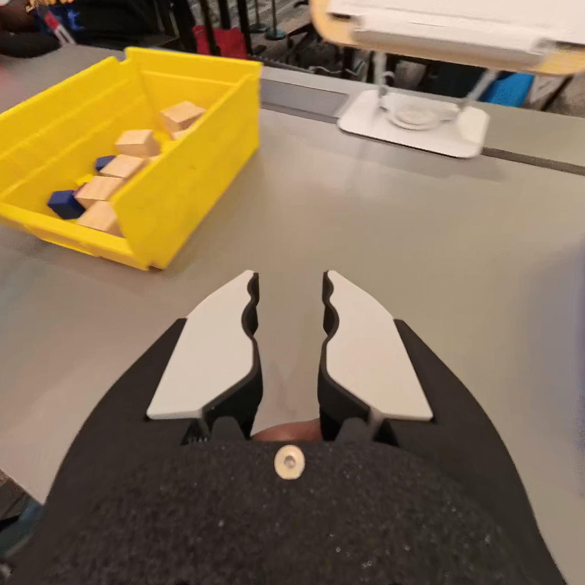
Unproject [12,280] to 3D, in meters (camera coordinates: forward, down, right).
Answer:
(0.277, -0.013, -0.316)

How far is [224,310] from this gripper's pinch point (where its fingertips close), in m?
0.057

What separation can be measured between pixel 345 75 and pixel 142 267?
8.684 feet

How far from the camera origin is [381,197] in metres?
0.332

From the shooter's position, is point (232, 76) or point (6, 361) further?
point (232, 76)

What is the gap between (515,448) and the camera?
7.28 inches

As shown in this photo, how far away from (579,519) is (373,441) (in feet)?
0.738

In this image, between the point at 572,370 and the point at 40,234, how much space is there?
1.745ft

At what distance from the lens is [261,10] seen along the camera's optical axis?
304.2 centimetres

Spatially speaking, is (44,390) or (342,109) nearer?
(44,390)

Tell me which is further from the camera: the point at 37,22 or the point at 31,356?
the point at 37,22

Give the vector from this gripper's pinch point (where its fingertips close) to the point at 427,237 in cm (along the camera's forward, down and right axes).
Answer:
(15.1, -5.6, 16.2)

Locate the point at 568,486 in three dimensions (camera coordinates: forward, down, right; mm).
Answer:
(172, 136, 194)

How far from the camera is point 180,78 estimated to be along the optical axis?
1.169ft

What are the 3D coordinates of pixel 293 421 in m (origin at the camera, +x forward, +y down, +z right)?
(0.198, 0.105, 0.001)

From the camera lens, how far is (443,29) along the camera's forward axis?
266 millimetres

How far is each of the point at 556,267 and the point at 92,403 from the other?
0.478m

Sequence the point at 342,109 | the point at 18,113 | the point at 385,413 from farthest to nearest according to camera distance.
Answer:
the point at 342,109 > the point at 18,113 > the point at 385,413

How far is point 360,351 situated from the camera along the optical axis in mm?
79

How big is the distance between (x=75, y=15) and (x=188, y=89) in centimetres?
94.8

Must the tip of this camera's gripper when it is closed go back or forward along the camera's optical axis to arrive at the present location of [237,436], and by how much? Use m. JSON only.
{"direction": "back", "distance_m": 0.087}

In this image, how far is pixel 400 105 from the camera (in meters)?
0.442

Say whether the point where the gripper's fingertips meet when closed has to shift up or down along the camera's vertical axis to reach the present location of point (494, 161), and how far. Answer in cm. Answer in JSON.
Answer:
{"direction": "up", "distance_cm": 18.5}

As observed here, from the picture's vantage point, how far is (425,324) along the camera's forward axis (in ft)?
0.781

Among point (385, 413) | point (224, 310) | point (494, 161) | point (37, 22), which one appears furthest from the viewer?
point (37, 22)

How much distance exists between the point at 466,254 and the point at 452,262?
0.022 metres

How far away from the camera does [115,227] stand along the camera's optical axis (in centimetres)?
26.9
